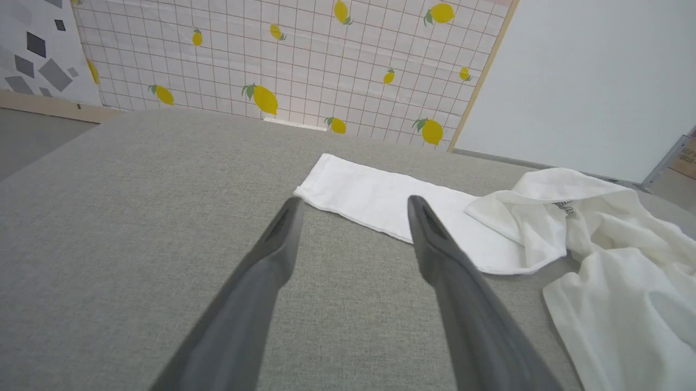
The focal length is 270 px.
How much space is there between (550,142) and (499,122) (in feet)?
0.921

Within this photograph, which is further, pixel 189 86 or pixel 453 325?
pixel 189 86

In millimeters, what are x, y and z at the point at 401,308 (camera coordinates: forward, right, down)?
(191, 39, 90)

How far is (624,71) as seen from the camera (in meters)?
0.989

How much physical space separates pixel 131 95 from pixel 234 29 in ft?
1.456

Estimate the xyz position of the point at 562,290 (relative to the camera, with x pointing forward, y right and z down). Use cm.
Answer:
(21.6, 18.1, 8.9)

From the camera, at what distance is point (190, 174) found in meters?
0.272

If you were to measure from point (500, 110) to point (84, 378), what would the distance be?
1.302 meters

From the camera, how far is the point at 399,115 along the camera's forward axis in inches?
36.10

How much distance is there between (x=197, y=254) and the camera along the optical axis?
0.195m

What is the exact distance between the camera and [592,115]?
1098 mm

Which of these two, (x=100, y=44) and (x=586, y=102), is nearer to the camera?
(x=100, y=44)

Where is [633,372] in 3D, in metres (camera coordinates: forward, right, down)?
(0.166, 0.197, 0.130)

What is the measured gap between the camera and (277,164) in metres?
0.309

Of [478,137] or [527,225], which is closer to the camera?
[527,225]

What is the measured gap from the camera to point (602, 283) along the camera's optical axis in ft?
0.652

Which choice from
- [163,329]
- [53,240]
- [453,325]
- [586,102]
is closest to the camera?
[453,325]

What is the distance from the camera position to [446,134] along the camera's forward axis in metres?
0.955

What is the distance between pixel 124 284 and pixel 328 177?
0.643 ft

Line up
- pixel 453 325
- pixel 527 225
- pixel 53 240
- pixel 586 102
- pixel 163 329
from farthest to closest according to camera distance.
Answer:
pixel 586 102 → pixel 527 225 → pixel 53 240 → pixel 163 329 → pixel 453 325

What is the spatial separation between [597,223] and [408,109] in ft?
2.359

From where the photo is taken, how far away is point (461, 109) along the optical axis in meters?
0.903

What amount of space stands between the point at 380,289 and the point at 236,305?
6.08 inches
